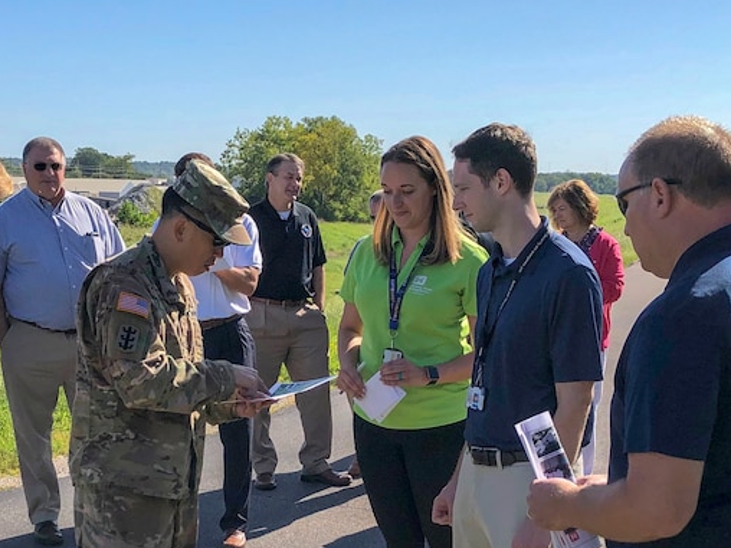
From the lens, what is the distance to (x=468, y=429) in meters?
2.95

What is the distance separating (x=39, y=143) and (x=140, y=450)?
3.10 metres

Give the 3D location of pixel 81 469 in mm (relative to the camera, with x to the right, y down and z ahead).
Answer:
(-876, 601, 2749)

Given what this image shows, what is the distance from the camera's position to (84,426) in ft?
9.07

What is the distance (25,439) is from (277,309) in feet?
6.50

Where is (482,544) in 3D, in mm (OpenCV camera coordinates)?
(377, 877, 2978)

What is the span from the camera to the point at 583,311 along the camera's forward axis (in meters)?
2.72

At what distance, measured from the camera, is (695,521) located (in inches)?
73.0

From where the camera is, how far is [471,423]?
2925mm

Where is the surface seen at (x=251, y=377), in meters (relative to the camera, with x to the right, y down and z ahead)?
(-0.37, 0.34, 2.98)

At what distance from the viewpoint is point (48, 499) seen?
212 inches

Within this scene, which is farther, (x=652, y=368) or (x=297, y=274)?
(x=297, y=274)

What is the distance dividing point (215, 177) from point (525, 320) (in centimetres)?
101

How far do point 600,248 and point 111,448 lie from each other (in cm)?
414

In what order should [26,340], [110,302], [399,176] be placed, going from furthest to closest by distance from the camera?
[26,340] > [399,176] > [110,302]

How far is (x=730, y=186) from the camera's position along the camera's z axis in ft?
6.36

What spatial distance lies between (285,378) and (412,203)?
12.5 ft

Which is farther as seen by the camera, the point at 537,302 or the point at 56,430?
the point at 56,430

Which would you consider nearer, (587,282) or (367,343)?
(587,282)

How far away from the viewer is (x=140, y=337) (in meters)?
2.66

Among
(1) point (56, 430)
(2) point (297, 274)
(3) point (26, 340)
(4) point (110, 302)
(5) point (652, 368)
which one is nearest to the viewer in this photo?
(5) point (652, 368)

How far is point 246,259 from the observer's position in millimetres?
5628

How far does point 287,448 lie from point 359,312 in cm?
403
